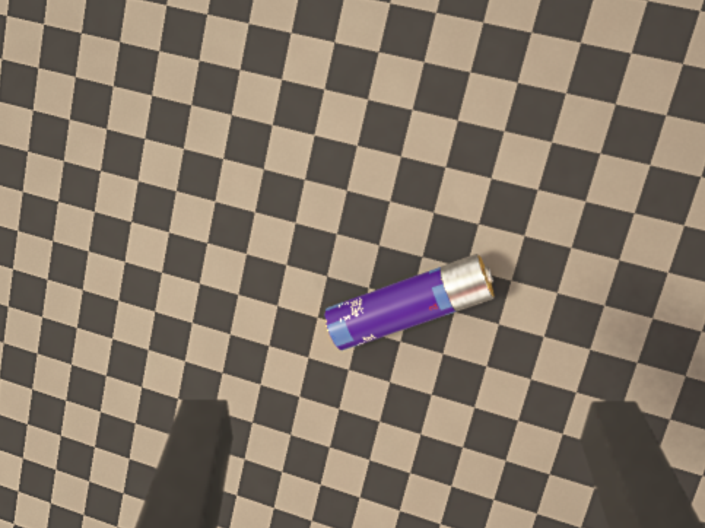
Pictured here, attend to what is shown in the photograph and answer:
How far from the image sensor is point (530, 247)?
21.5 centimetres

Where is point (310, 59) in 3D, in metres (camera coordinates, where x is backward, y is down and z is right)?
(-0.223, -0.062, -0.013)

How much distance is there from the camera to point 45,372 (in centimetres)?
25.8

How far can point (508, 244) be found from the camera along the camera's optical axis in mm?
216

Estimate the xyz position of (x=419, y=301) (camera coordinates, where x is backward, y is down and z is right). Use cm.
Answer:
(-21.0, 1.1, 2.0)

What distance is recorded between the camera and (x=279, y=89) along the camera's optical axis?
226mm

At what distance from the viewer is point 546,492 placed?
0.729 feet

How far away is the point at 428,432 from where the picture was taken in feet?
0.75

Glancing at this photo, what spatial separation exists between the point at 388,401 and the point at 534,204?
0.253 feet

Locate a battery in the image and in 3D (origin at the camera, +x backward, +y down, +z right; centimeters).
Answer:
(409, 302), at (-21.0, 1.1, 1.7)

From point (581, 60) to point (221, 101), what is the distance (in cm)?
11.0

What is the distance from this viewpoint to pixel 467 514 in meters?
0.23

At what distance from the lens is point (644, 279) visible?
0.684 feet

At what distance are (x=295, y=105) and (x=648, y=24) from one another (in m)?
0.10

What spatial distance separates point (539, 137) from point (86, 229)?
152 mm
